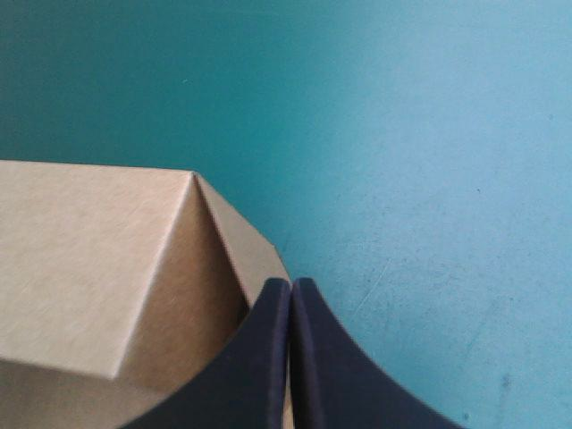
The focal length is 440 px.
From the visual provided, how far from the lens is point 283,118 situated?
427mm

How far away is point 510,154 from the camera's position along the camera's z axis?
365 mm

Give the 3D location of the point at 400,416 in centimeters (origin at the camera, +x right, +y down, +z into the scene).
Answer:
(1.6, 3.1, 6.2)

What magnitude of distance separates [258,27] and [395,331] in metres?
0.326

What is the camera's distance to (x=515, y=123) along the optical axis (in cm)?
37.1

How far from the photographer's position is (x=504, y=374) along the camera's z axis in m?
0.321

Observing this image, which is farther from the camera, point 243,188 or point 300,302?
point 243,188

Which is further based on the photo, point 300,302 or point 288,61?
point 288,61

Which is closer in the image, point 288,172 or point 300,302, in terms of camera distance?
point 300,302

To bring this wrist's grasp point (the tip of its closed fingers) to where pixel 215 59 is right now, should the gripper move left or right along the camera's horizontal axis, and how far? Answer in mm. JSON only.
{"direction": "left", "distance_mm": 74}

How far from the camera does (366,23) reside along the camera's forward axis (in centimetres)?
43.4

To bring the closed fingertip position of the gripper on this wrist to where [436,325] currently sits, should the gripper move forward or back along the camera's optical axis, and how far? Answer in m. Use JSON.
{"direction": "forward", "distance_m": 0.219}

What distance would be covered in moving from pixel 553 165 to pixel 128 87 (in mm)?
418

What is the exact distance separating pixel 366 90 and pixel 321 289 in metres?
0.187

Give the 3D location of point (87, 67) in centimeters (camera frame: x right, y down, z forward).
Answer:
(-22.6, -14.4, 51.0)

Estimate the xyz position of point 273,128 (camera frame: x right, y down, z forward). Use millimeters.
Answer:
(-11, -63, 427)

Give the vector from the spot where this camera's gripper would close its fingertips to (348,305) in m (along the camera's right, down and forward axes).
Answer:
(0.050, 0.059, 0.240)

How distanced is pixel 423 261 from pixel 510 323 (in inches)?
2.94

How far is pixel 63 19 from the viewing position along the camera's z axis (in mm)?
542

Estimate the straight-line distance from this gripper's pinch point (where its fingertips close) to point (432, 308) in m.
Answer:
0.257

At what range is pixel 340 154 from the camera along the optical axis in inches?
15.80

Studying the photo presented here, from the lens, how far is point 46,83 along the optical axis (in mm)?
519

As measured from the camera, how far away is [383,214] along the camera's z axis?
14.82 inches

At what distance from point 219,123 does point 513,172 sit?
0.884ft

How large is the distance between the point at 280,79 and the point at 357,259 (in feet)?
0.637
